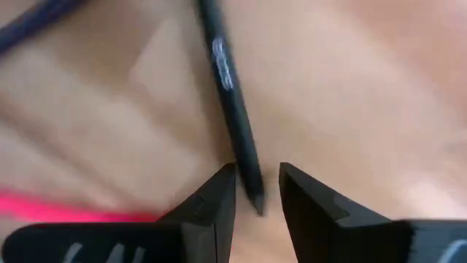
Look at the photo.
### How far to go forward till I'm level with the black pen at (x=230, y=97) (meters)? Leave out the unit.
0.009

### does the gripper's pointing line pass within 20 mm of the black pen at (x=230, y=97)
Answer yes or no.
no

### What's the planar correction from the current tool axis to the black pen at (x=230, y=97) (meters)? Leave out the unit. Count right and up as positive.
(-0.014, 0.033)

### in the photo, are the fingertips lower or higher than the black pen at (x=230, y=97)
lower

